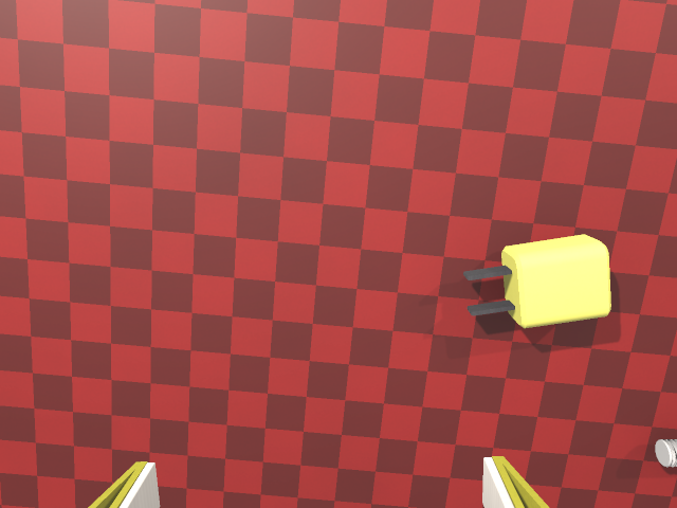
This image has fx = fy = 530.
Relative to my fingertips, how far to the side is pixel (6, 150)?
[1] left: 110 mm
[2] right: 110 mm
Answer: [1] left: 110 mm
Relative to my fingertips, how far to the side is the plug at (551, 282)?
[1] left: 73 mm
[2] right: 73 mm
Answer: [2] right: 73 mm
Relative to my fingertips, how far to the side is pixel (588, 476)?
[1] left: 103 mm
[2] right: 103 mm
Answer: [2] right: 103 mm
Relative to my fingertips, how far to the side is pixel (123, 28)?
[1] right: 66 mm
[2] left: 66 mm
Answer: [2] left: 66 mm
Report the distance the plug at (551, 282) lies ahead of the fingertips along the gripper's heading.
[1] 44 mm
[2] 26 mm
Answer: [1] 44 mm
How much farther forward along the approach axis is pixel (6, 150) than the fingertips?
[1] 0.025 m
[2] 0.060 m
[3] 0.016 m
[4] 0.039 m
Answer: [2] 0.060 m
